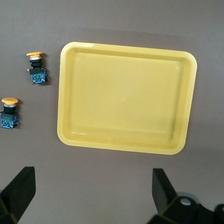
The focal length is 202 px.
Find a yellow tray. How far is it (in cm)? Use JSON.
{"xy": [62, 94], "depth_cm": 50.9}
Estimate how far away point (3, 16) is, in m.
0.509
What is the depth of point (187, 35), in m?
0.499
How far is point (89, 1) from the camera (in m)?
0.495
